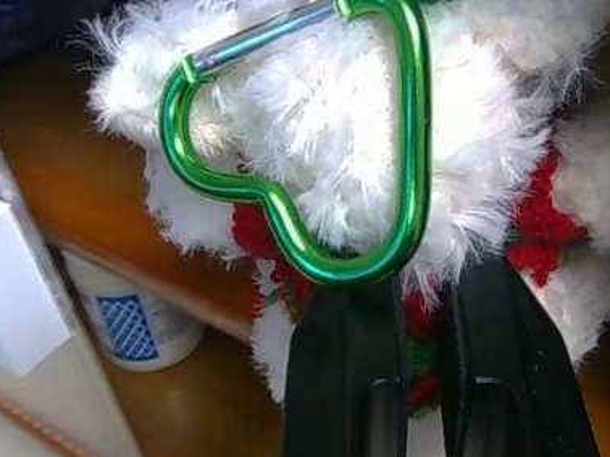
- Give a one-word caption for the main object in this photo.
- Carabiner
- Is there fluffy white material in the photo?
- Yes, there is.
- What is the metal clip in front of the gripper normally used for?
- It is normally used to clip things together or hang items such as keys.
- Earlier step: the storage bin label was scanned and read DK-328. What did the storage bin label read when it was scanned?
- The storage bin label read DK-328.
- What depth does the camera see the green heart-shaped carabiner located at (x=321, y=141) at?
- About 8.4 centimetres.
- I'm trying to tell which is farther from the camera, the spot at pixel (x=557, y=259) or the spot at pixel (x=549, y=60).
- The spot at pixel (x=557, y=259).
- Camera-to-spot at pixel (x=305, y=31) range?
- About 8.6 centimetres.
